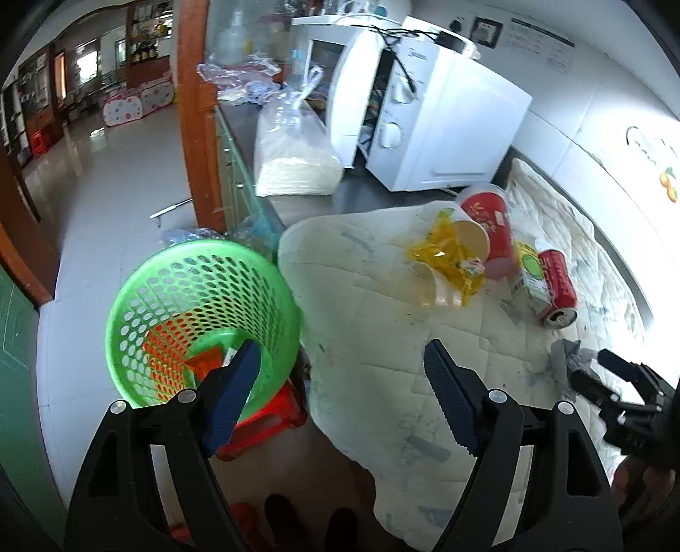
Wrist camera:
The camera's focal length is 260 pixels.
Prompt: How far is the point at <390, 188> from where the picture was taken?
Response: 38.4 cm

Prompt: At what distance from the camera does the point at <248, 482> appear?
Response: 63.3 cm

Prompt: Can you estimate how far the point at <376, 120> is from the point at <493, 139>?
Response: 22.4 cm

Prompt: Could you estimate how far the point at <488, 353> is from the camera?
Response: 24.7 cm

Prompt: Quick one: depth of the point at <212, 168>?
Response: 95.4 cm

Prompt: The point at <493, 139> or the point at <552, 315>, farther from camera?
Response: the point at <493, 139>

